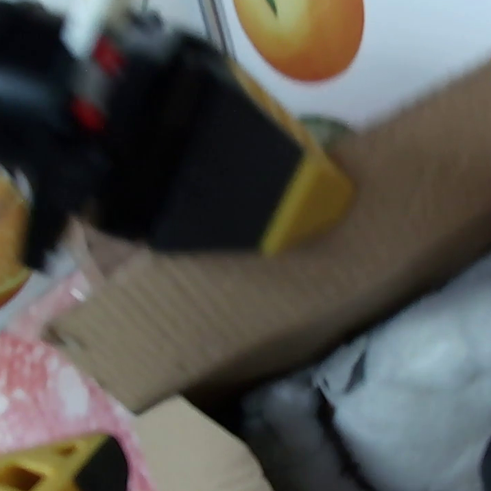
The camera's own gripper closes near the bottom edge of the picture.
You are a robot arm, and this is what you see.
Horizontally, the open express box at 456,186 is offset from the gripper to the right.
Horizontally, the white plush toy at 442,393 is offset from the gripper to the right.
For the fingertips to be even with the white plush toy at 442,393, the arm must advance 3.3 inches.
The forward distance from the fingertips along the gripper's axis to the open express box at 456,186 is 4.3 inches.
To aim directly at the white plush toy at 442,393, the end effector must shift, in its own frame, down.
